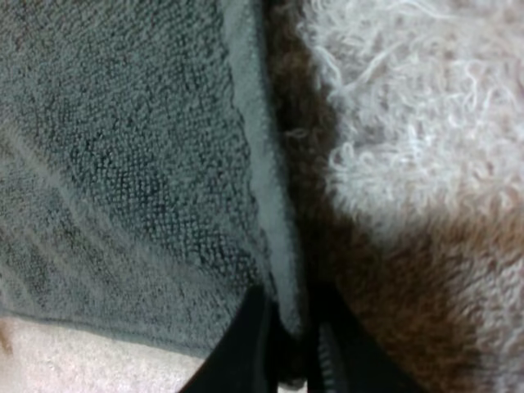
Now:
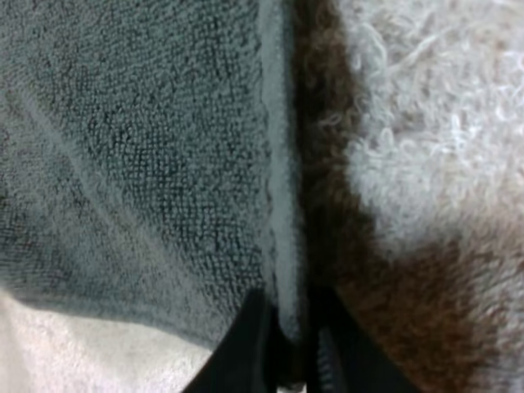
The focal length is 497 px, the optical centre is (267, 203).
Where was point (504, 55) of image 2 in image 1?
[454, 64]
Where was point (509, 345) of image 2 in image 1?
[488, 344]
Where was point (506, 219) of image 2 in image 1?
[471, 221]
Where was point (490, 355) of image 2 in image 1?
[472, 356]
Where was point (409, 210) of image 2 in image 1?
[381, 219]
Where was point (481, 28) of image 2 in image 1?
[428, 41]
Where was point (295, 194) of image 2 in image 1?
moved
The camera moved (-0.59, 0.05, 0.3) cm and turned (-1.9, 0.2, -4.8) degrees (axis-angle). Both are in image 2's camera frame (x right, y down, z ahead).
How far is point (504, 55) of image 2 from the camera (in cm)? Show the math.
Match in image 1: (454, 64)
Lens distortion: small
Without the rotation = (454, 64) rotated by (1.9, -0.2, 4.8) degrees = (466, 63)
Shift in x = 466 - 504 = -38 px
Pixels from centre = 466 - 267 = 199 px
Depth = (focal length * move right - pixels from centre * move ahead) / shift = (497 * (-0.59) - 199 * 0.3) / (-38) = (-293.23 - 59.7) / (-38) = -352.93 / (-38) = 9.3 cm
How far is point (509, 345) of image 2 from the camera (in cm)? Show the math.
Match in image 1: (488, 344)
Lens distortion: small
Without the rotation = (488, 344) rotated by (1.9, -0.2, 4.8) degrees = (472, 344)
Shift in x = 472 - 509 = -37 px
Pixels from centre = 472 - 267 = 205 px
Depth = (focal length * move right - pixels from centre * move ahead) / shift = (497 * (-0.59) - 205 * 0.3) / (-37) = (-293.23 - 61.5) / (-37) = -354.73 / (-37) = 9.6 cm
